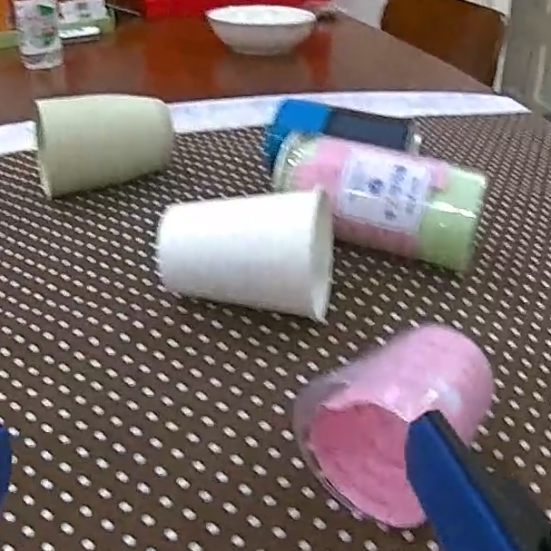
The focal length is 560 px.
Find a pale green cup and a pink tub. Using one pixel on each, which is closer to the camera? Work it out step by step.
Pale green cup: pixel (103, 142), depth ~ 41.9 cm
Pink tub: pixel (392, 418), depth ~ 19.2 cm
Compare the depths: 19.2 < 41.9
Closer: pink tub
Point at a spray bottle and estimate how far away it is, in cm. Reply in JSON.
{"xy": [38, 10], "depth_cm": 76.2}
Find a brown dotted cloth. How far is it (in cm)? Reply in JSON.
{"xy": [111, 391], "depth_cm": 27.9}
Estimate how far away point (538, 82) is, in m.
2.099
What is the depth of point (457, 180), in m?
0.319
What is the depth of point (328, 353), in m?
0.296
